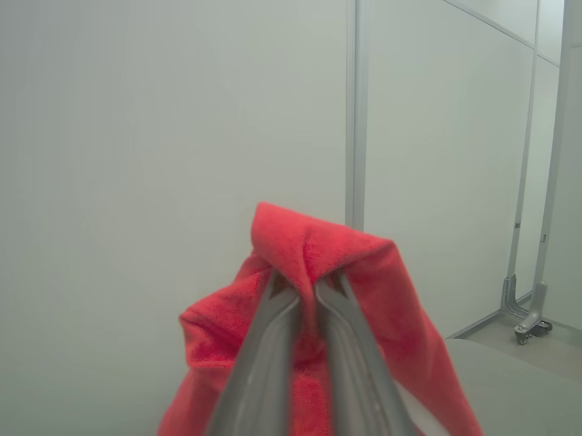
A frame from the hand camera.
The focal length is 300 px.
Looking at pixel (52,231) and pixel (352,149), what sits nearer the lens is pixel (52,231).
Measured from the camera, pixel (521,169) sits behind pixel (154,72) by 77 centimetres.
The z-distance from the camera to pixel (463,251) is 108 centimetres.
Checking pixel (33,152) against pixel (456,319), the farther from the camera turns out to be pixel (456,319).
